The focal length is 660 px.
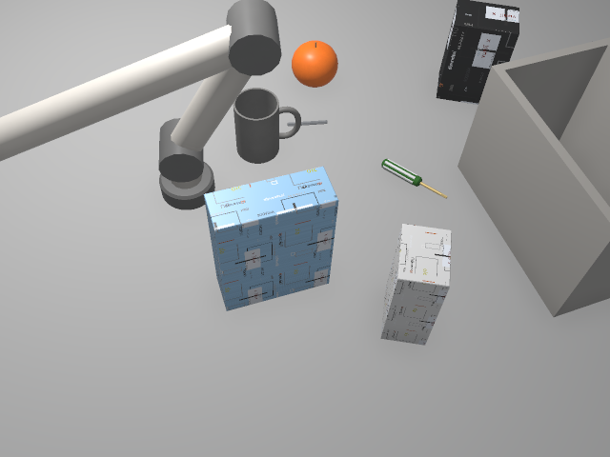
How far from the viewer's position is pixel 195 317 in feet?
3.082

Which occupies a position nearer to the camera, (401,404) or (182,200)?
(401,404)

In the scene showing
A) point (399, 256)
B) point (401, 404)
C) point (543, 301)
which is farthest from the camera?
point (543, 301)

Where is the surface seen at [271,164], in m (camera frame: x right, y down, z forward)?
(-0.057, -0.108, 1.105)

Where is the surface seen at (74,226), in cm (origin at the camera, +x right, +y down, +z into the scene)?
(-35.6, -0.4, 102.2)

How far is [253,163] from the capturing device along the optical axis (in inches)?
43.49

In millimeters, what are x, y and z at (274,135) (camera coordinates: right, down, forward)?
(-49, -151, 1071)

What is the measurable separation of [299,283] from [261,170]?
0.780 ft

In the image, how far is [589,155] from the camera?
1.072m

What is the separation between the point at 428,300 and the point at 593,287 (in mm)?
258

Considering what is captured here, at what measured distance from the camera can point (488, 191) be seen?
40.84 inches

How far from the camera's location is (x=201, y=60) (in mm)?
812

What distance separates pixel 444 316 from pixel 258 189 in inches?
13.41

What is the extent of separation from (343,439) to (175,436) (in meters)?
0.214

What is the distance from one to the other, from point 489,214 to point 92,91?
2.042 feet

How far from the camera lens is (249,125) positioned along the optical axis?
3.381 feet

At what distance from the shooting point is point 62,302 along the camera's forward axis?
3.107 ft

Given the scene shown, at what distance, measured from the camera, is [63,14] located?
4.292 feet

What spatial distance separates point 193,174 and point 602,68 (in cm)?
63.3

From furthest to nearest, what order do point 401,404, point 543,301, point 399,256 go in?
point 543,301 → point 401,404 → point 399,256

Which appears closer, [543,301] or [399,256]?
[399,256]

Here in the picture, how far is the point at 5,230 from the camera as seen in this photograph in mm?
1014
